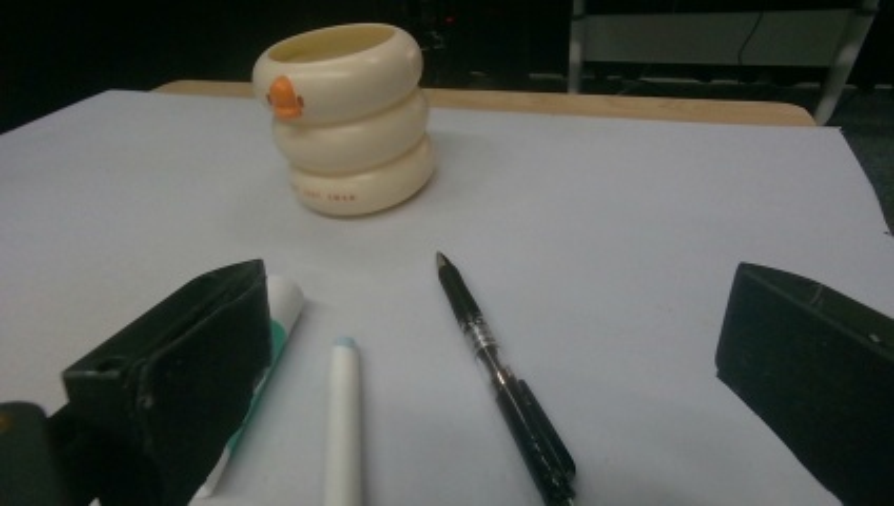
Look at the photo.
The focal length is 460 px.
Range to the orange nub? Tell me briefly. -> 0.247 m or so.
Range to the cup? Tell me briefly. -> 0.243 m or so.
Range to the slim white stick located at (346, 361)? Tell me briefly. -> 0.198 m or so.
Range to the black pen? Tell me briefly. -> 0.159 m or so.
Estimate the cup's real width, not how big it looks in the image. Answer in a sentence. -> That'd be about 0.094 m.
